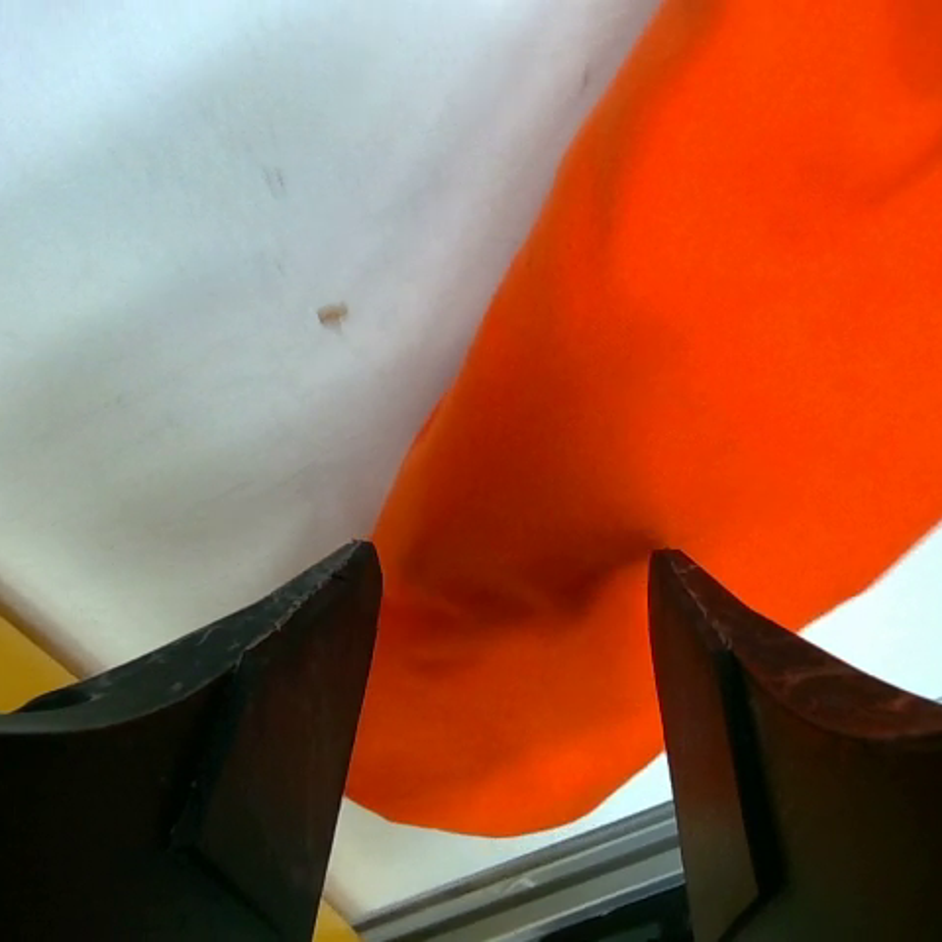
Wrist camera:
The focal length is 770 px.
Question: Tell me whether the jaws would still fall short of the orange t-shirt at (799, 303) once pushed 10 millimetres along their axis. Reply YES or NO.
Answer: YES.

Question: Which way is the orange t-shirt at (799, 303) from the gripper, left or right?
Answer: right

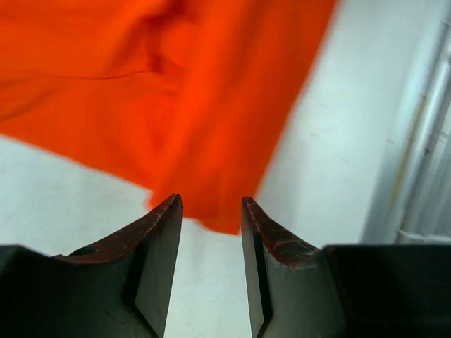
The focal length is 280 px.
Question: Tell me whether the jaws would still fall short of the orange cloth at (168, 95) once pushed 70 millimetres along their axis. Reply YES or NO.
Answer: YES.

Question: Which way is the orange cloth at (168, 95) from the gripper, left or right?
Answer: left

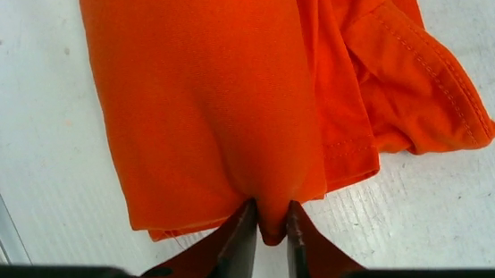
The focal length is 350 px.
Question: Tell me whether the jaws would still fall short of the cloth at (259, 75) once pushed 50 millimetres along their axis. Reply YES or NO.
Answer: NO.

